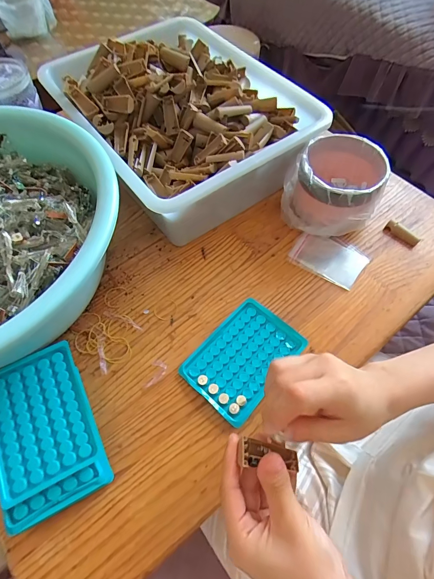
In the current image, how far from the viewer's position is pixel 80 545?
0.31 metres

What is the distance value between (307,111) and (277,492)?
18.29 inches

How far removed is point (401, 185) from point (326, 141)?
0.15 m

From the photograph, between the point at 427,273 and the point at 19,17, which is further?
the point at 19,17

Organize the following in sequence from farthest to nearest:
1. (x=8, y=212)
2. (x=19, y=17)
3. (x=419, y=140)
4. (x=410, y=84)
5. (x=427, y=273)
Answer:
(x=419, y=140)
(x=410, y=84)
(x=19, y=17)
(x=427, y=273)
(x=8, y=212)

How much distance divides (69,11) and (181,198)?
88.3cm

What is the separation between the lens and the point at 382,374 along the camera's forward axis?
0.936 ft

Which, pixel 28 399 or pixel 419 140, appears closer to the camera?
pixel 28 399

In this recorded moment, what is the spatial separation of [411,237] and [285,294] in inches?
8.00

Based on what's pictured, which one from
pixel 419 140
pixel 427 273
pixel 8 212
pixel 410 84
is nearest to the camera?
pixel 8 212

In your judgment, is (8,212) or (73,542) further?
(8,212)

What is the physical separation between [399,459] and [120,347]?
32.5cm

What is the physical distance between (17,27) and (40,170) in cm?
61.9

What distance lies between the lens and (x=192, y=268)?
466 mm

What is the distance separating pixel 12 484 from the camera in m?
0.31

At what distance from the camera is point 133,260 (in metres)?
0.47

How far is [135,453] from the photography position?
35.3 cm

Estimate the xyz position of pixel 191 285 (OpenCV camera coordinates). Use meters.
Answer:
(-0.034, -0.005, 0.452)

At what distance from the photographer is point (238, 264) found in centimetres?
46.9

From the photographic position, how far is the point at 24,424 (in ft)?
1.09

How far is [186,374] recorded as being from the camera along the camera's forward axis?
38.8 centimetres

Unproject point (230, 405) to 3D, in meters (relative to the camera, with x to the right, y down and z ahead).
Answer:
(0.014, 0.128, 0.370)

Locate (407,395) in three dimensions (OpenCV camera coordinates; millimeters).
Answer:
(158, 88, 277)
